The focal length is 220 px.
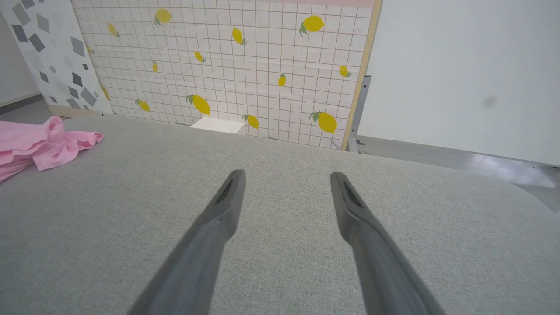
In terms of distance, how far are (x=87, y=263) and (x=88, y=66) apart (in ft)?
4.127

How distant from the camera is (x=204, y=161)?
37.1cm

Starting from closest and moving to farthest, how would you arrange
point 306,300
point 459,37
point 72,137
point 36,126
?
point 306,300
point 36,126
point 72,137
point 459,37

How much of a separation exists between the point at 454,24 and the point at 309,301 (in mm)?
1046

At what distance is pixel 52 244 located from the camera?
231mm

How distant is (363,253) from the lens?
7.2cm

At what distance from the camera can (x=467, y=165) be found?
1033 mm

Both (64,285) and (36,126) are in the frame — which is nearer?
(64,285)

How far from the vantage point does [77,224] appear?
253 mm

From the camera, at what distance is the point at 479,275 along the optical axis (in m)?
0.222

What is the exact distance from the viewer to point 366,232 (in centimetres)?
7.4

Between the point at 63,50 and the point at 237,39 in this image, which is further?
the point at 63,50

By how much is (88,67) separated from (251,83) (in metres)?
0.870

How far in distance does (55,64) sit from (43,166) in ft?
3.986

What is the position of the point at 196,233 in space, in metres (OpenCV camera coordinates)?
(-0.027, 0.025, 0.071)

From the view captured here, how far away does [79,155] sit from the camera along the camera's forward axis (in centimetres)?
37.4

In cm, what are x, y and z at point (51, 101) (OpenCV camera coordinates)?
(-139.0, -34.0, 125.1)

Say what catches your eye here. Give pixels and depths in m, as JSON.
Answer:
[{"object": "garment", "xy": [43, 144], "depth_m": 0.328}]
